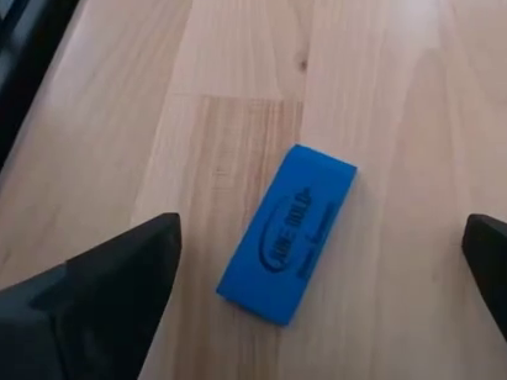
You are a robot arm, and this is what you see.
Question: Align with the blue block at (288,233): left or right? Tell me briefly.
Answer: Left, that's it.

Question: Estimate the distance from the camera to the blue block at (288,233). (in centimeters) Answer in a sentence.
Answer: That's 10.0 cm.

